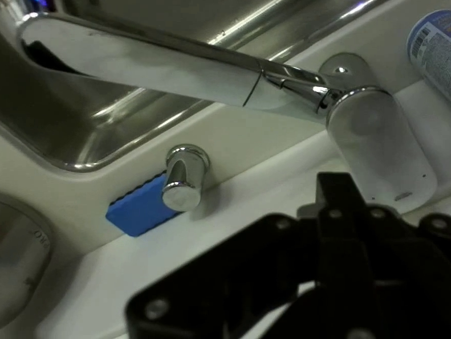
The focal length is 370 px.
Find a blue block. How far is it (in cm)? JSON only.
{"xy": [138, 212], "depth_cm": 47.4}
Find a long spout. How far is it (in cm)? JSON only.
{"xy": [77, 44], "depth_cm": 19.7}
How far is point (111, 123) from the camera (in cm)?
51.7
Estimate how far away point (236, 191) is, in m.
0.452
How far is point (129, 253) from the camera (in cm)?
48.4
